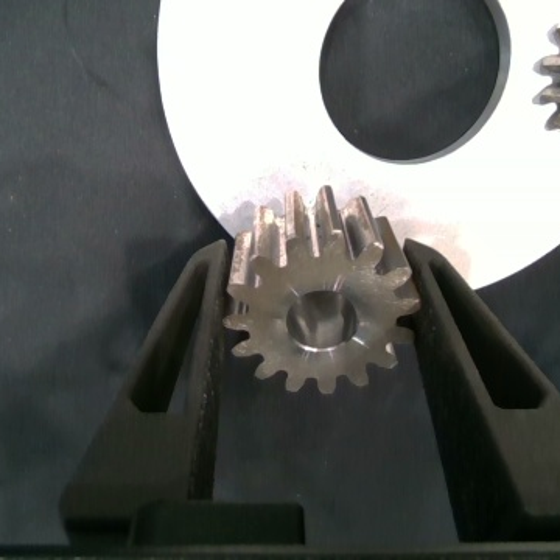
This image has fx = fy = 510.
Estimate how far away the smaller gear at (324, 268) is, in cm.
11.9
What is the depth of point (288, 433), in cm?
18.9
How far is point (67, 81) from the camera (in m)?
0.146
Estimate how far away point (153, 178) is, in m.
0.155
